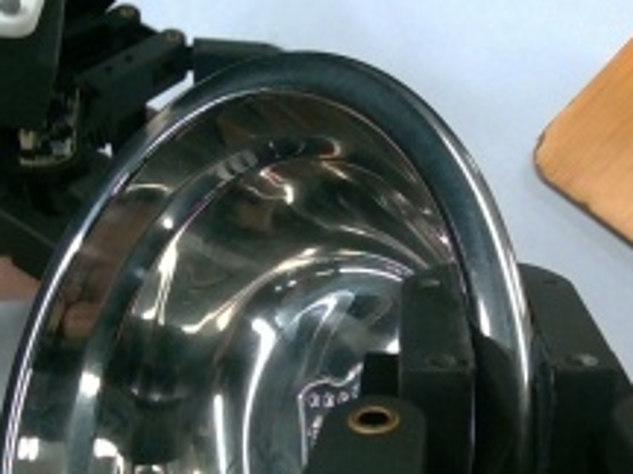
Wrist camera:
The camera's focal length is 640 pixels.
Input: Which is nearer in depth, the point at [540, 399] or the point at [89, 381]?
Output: the point at [540, 399]
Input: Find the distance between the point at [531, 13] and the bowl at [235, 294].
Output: 5.7 inches
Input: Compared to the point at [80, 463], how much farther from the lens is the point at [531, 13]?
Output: 1.7 inches
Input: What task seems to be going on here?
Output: Gripping and moving a metal bowl
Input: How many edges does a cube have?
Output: A cube has twelve edges.
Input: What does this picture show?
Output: A black robotic gripper holds the rim of a shiny metal bowl above a pale surface, with the corner of a wooden item at the right and more black machinery at the upper left.
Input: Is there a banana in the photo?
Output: No, there is no banana in view.
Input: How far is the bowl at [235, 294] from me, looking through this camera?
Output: 7.4 inches
